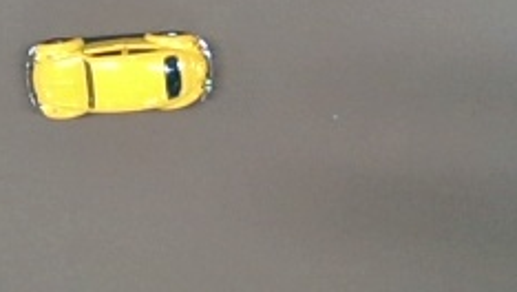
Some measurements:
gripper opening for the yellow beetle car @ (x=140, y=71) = 4.5 cm.
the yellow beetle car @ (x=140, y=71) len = 11.1 cm.
